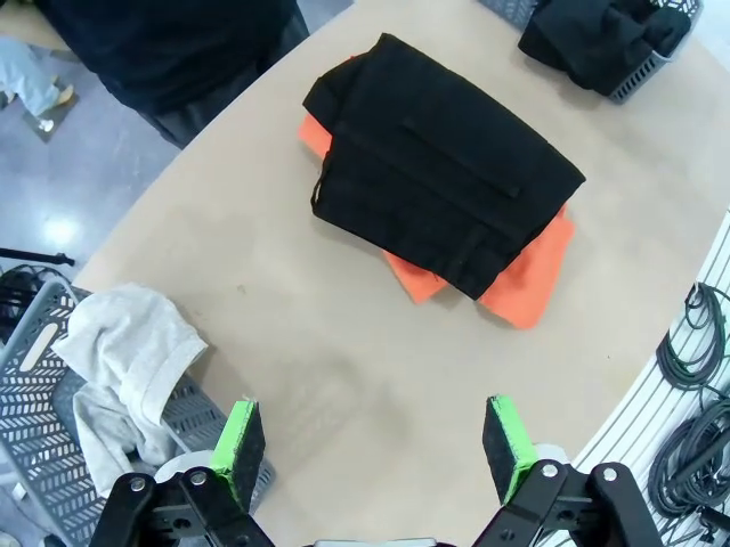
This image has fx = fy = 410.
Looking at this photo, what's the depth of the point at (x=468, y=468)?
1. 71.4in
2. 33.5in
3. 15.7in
3.
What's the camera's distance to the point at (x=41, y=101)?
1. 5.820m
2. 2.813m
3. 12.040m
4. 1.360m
4.
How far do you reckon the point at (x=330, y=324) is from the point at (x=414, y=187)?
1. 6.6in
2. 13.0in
1.
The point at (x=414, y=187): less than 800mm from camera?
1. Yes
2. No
1.
